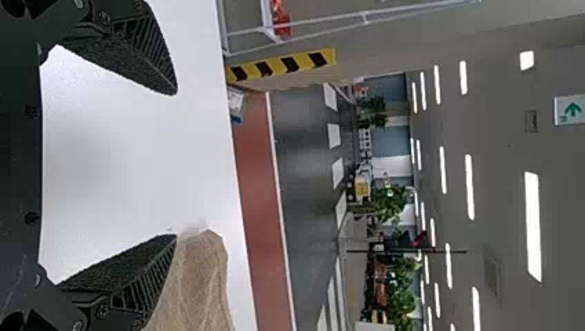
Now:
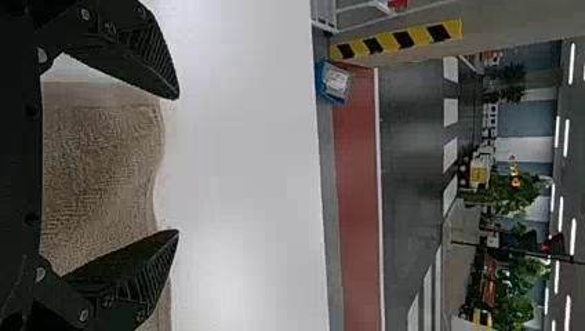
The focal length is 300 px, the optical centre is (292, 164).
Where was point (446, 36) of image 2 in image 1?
[324, 62]
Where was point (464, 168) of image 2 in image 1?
[350, 185]
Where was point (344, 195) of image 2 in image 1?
[247, 212]
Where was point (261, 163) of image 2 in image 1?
[181, 120]
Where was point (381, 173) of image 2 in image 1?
[280, 190]
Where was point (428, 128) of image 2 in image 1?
[317, 149]
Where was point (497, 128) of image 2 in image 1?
[371, 150]
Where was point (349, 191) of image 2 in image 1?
[252, 208]
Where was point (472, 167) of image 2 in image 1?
[356, 183]
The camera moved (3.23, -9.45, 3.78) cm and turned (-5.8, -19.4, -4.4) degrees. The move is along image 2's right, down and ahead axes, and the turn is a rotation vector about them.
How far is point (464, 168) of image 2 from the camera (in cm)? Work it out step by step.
Same point in image 1: (350, 185)
Lens distortion: small
Without the rotation = (350, 185) rotated by (5.8, 19.4, 4.4) degrees = (466, 164)
Parallax in y = 164 - 168 = -4 px, too small to triangulate
Depth by eye ≈ 796.6 cm
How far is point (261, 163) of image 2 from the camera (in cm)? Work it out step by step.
Same point in image 1: (181, 120)
Lens distortion: small
Without the rotation = (181, 120) rotated by (5.8, 19.4, 4.4) degrees = (291, 88)
Parallax in y = 88 - 163 = -75 px
Pixels from centre = 88 - 164 = -76 px
Depth = (focal length × move down - pixels from centre × move ahead) / parallax = (300 × (-9.45) - (-76) × 3.78) / (-75) = (-2835 - (-287.28)) / (-75) = -2547.72 / (-75) = 34.0 cm
